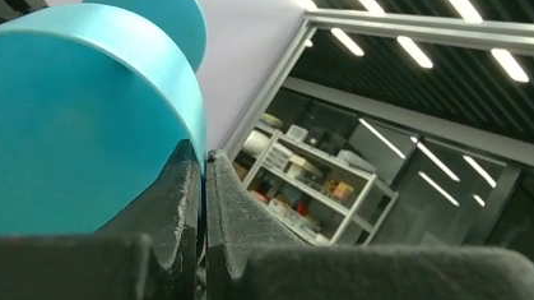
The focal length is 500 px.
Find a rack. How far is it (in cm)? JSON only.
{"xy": [353, 227], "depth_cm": 453.9}
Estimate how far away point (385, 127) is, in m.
5.10
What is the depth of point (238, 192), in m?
0.10
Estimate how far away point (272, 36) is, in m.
1.01
